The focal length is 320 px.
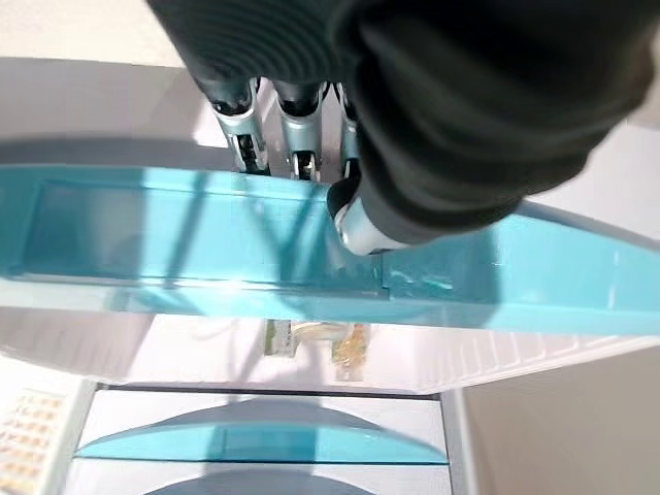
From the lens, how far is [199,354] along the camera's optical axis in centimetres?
41.9

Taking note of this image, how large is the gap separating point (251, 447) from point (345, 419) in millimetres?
115

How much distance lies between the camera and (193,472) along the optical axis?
13.65 inches

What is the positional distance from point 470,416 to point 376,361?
0.135m

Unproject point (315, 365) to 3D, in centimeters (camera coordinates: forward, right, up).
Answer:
(42.2, -1.3, -12.5)

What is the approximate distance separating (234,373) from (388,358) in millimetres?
207

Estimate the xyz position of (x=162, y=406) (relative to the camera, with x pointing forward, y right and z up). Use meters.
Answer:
(0.384, -0.197, -0.163)

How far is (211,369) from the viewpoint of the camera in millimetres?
412

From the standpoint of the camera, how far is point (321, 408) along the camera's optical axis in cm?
39.2

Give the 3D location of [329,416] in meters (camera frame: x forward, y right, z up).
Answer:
(0.386, 0.006, -0.176)

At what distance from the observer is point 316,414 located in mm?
388

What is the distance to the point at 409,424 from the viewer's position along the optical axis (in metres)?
0.390

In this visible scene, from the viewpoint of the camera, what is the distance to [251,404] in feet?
1.277

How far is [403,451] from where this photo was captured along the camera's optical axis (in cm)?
37.1

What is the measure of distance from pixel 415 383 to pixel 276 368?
18.6cm

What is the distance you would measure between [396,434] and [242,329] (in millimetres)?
239

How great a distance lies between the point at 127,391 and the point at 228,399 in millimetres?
125

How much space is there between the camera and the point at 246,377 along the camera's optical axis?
41.0cm
